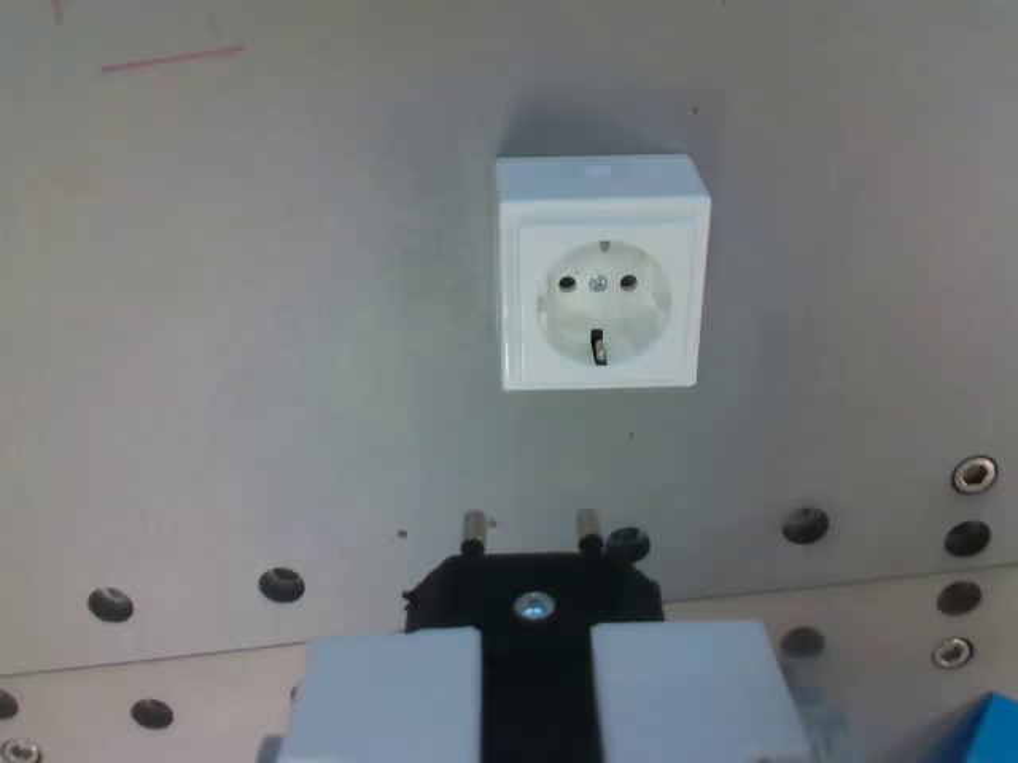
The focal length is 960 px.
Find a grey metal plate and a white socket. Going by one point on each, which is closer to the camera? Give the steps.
Grey metal plate: at (248, 348), depth ≈ 34.5 cm
White socket: at (602, 234), depth ≈ 27.3 cm
Comparison: 27.3 < 34.5
Closer to the camera: white socket
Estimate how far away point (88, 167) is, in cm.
31.7
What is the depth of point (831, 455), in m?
0.365
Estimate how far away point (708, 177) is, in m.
0.317
